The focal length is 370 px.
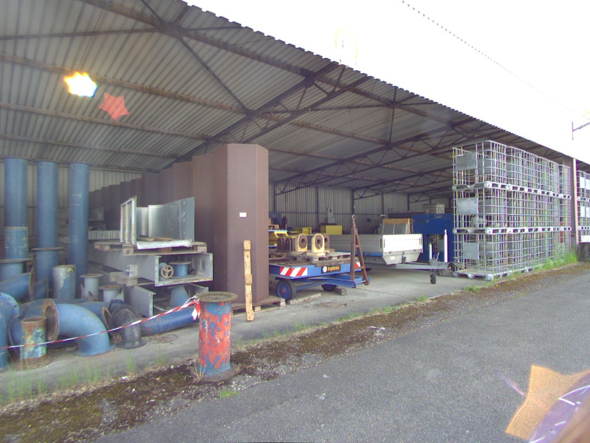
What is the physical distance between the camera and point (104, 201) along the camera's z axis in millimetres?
11939

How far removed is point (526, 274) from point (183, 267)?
9392mm

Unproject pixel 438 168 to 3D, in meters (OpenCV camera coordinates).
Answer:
(8.77, -3.10, 22.92)

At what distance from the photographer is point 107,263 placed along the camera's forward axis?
708 centimetres

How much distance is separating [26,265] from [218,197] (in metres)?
3.42

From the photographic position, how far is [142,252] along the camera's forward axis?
215 inches

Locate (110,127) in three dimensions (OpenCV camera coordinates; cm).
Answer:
(-632, -308, 1219)

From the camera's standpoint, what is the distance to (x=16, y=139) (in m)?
12.0

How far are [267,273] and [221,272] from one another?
1093mm

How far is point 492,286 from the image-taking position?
8.60 metres

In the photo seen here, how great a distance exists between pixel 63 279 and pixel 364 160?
1663cm

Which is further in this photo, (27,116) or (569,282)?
(27,116)

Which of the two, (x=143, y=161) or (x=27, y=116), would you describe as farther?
(x=143, y=161)

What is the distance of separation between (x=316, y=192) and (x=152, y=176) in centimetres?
1738

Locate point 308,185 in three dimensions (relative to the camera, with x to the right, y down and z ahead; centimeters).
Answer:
(87, -232, 2493)

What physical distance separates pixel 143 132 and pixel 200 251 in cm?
910

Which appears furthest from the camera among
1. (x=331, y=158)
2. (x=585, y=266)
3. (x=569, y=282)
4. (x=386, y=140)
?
(x=331, y=158)

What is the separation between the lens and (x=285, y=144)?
15944 millimetres

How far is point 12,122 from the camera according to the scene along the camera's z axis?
1099cm

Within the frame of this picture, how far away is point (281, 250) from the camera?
26.0ft

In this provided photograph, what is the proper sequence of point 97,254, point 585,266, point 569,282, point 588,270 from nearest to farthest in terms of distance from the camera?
point 97,254 → point 569,282 → point 588,270 → point 585,266

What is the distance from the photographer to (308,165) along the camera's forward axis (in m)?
20.2

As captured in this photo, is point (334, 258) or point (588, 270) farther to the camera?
point (588, 270)
